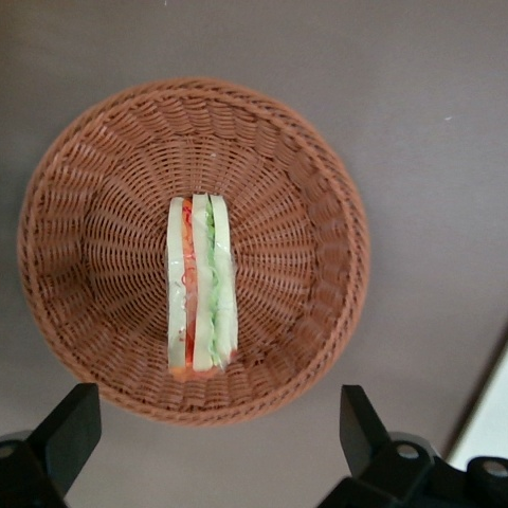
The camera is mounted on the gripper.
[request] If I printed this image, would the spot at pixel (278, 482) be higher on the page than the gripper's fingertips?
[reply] No.
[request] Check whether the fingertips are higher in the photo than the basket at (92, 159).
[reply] No.
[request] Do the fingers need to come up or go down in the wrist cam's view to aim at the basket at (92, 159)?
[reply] Up.
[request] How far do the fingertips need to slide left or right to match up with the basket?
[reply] Left 12.4cm.
